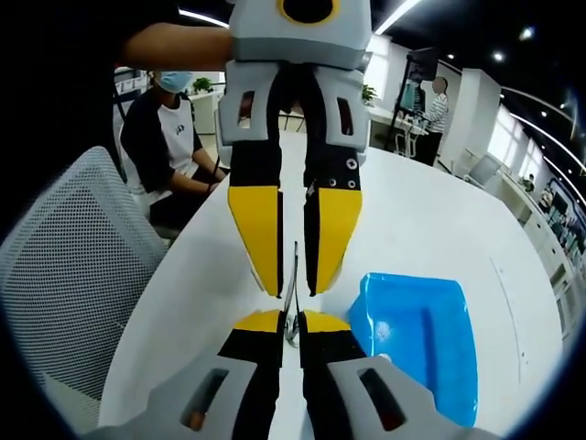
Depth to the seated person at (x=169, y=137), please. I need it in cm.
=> It's about 54.3 centimetres away.
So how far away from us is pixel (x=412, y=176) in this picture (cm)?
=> The camera is 46.1 centimetres from pixel (x=412, y=176).
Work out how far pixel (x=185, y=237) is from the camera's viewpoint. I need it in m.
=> Somewhere near 0.223 metres.
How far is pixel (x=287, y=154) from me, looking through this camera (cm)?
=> About 44.7 centimetres.
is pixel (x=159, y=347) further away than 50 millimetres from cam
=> Yes.
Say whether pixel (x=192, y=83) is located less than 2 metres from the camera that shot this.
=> No.
